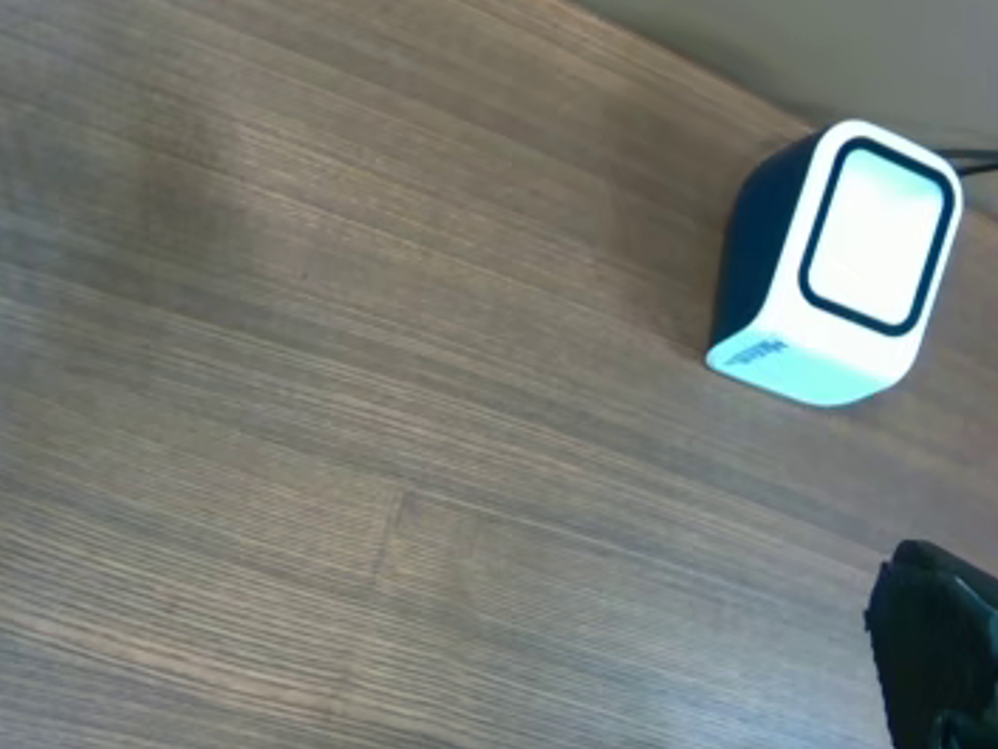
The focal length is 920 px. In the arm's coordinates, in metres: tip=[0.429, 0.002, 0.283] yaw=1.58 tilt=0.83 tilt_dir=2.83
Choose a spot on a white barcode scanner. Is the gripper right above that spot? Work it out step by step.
White barcode scanner: at (846, 221)
Spot straight below the gripper: (175, 577)
Error right in the picture ~ 0.283 m
Error up in the picture ~ 0.160 m
Picture right, in the arm's axes = (cos(yaw), sin(yaw)) = (cos(1.58), sin(1.58)) = (-0.009, 1.000)
Picture up, in the arm's axes = (-sin(yaw), cos(yaw)) = (-1.000, -0.009)
Move = error right * picture right + error up * picture up = 0.283 * (-0.009, 1.000) + 0.160 * (-1.000, -0.009) = (-0.163, 0.282) m
New position = tip + move = (0.429, 0.002) + (-0.163, 0.282) = (0.266, 0.284) m
Distance to move = sqrt((-0.163)**2 + 0.282**2) = 0.326 m
Lined up (within 0.02 m)? 0.326 >= 0.02, so no
